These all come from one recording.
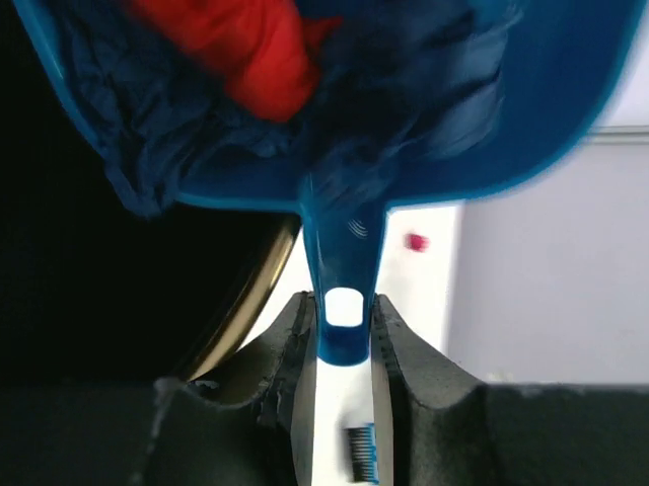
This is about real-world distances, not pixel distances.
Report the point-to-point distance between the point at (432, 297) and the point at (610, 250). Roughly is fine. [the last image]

422 millimeters

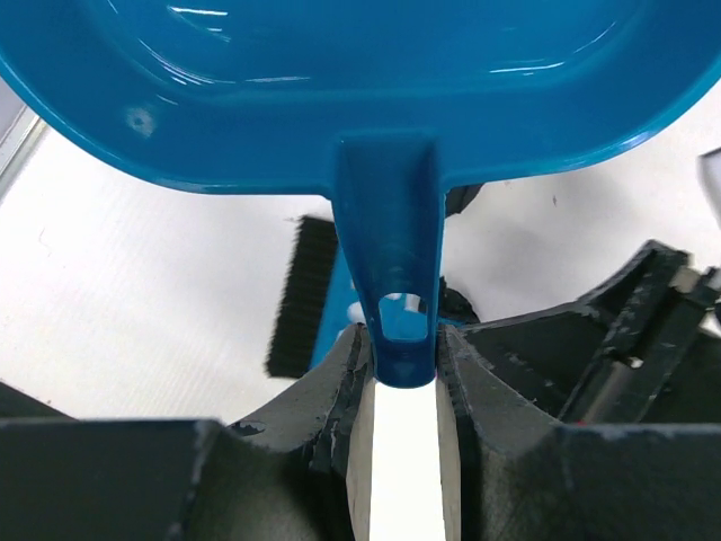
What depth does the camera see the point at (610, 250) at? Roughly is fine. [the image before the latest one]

925 millimeters

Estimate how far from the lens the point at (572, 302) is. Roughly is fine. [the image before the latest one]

918 millimeters

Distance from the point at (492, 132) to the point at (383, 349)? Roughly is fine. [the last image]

60 millimeters

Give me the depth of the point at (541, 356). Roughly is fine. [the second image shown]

219 millimeters

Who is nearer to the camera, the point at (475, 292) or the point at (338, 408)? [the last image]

the point at (338, 408)

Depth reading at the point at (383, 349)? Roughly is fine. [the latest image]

123 millimeters

